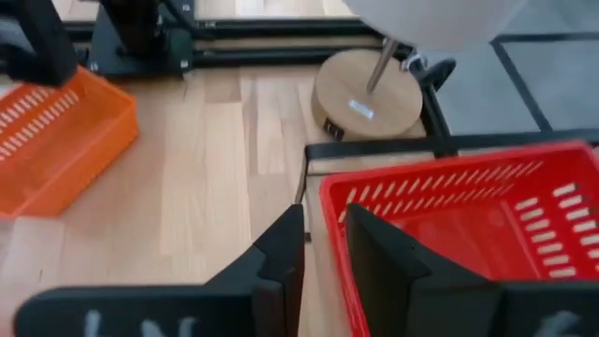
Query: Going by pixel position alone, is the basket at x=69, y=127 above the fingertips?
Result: Yes.
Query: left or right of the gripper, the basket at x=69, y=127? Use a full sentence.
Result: Horizontally, the basket at x=69, y=127 is offset from the gripper to the left.
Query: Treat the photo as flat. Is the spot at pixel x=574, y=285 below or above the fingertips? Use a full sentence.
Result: In the photo, the spot at pixel x=574, y=285 is below the fingertips.
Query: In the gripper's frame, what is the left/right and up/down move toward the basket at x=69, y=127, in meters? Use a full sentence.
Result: The gripper should go 0.278 meters to the left and 0.023 meters down.
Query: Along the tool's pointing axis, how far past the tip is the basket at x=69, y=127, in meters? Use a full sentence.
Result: The forward offset of the basket at x=69, y=127 from the gripper's fingertips along the tool axis is 0.252 meters.
